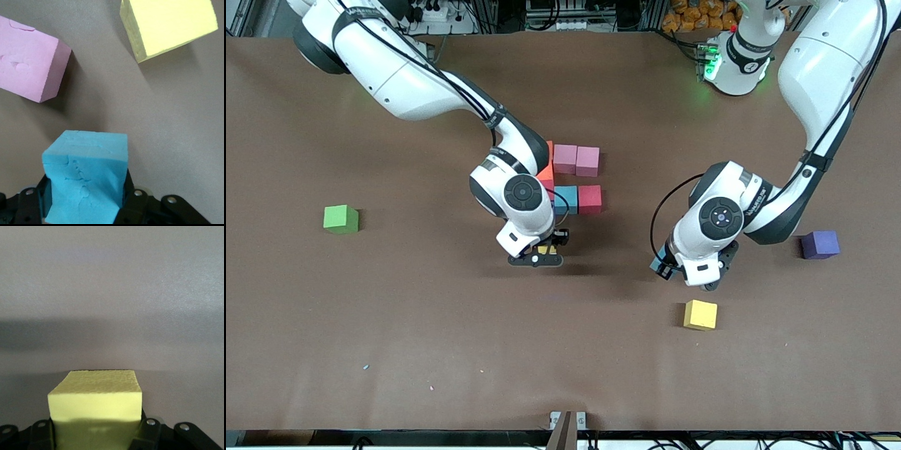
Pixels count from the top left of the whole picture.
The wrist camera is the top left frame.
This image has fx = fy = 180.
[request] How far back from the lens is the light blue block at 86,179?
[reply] 12.6 cm.
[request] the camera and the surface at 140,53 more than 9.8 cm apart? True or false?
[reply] True
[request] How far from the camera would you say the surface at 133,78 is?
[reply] 21.8 cm from the camera.
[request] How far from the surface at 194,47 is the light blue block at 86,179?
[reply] ~18.7 cm
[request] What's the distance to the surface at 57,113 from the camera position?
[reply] Somewhere near 22.5 cm.
